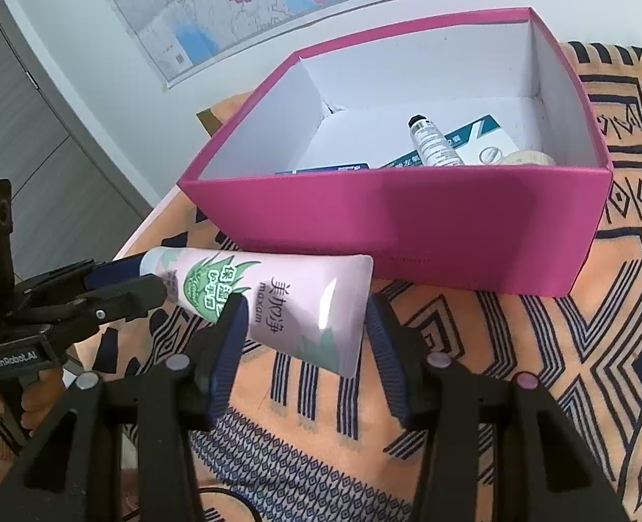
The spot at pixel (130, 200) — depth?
124.9 cm.
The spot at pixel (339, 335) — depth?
12.2 cm.
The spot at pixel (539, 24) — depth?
15.9 cm.
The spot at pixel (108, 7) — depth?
43.0 cm.
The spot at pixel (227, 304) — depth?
10.8 cm.
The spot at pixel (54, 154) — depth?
90.5 cm.
